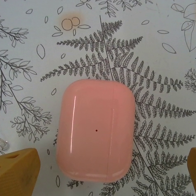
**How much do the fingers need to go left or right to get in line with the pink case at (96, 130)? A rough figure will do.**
Left by 0.01 m.

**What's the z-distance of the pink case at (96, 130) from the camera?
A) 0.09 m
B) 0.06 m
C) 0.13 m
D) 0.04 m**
A

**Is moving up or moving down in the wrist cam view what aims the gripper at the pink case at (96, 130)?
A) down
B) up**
B

